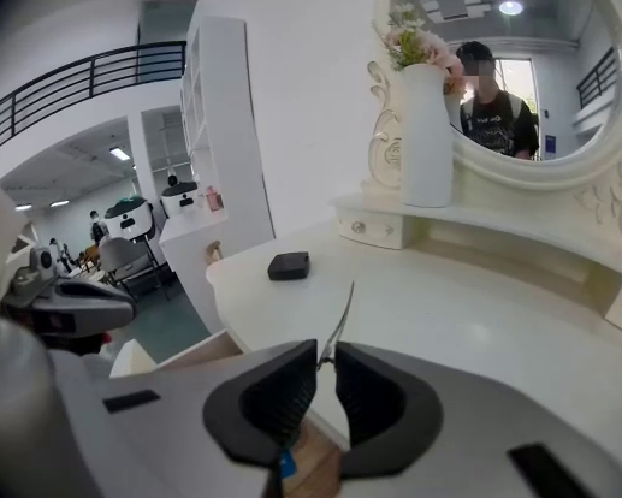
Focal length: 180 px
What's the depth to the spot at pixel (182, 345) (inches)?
about 43.4 inches
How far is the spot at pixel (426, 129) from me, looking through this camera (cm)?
about 22.6 centimetres
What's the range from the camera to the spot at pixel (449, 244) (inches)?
about 12.6 inches
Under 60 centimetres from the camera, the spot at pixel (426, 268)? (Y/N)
Y
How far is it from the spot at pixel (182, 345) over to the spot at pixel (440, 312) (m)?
about 1.576 metres
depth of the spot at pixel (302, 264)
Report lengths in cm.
about 29.7 centimetres
